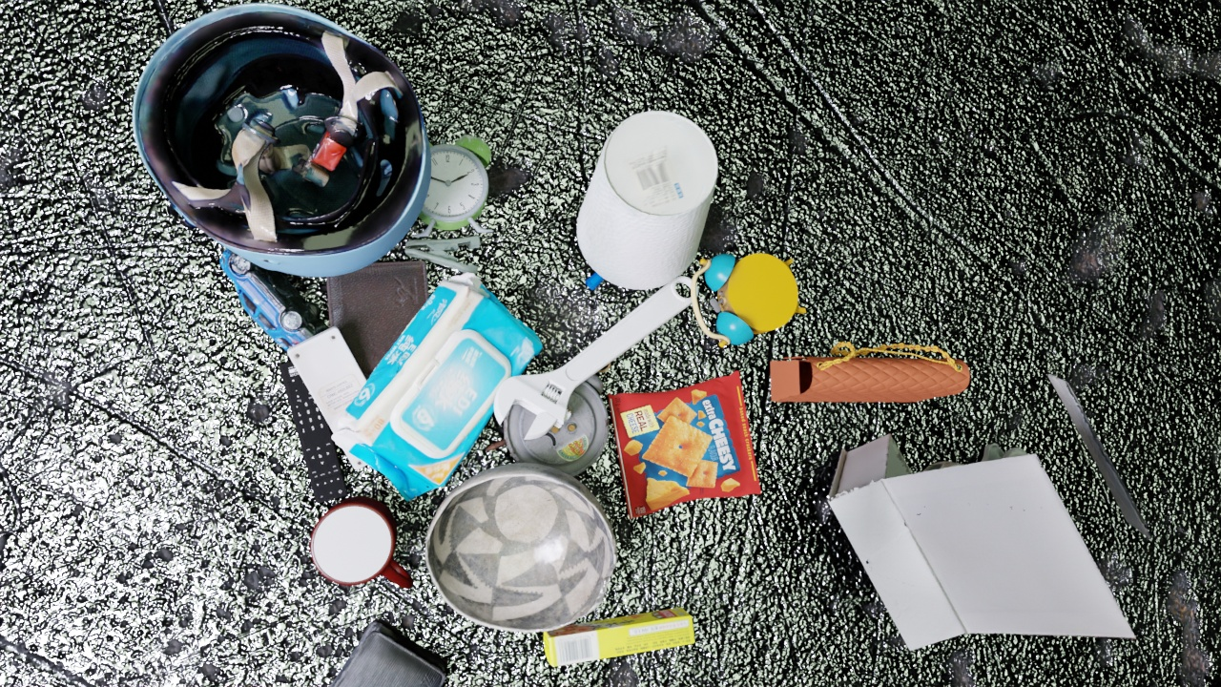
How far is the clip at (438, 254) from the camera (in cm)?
88.8
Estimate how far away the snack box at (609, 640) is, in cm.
87.7
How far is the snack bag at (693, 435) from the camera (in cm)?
91.1
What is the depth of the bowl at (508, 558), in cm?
84.0
